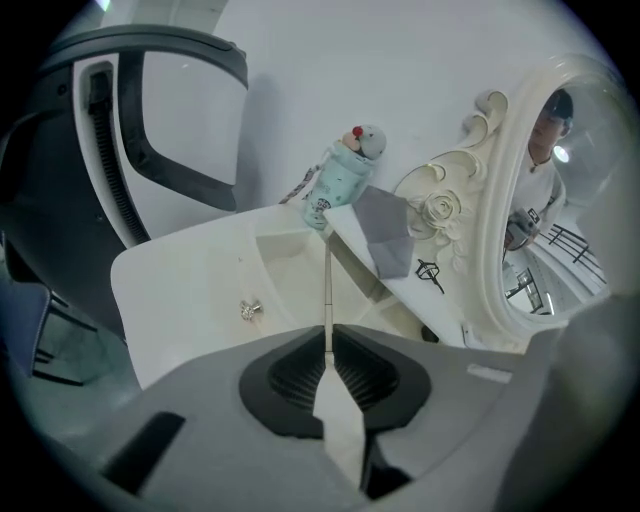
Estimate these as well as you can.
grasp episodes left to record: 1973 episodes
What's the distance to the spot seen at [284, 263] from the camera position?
About 23.1 centimeters
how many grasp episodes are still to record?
There are 1973 episodes left to record.
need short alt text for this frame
Gripper view of a white dressing table
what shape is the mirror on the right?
The mirror is oval.
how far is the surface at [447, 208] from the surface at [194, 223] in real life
About 55.5 centimeters
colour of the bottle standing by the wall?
It's a light blue-green.
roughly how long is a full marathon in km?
About 42.2 km
